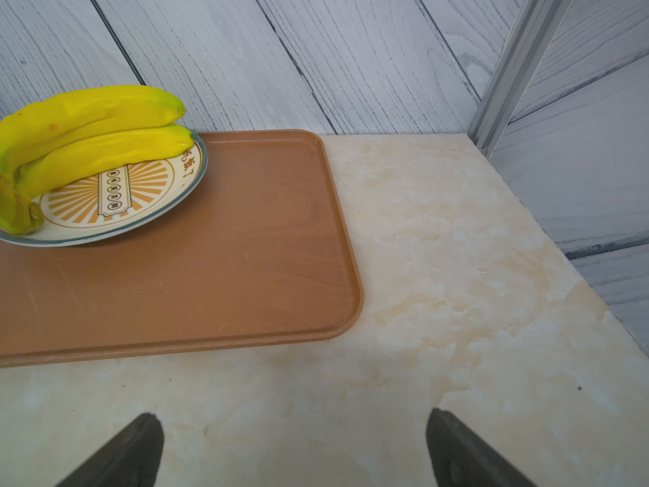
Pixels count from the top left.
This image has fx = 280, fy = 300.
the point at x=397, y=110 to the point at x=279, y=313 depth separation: 20.0 centimeters.
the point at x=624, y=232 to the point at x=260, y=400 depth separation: 11.9 centimeters.
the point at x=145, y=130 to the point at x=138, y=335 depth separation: 9.4 centimeters.
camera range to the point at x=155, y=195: 24.9 centimeters.
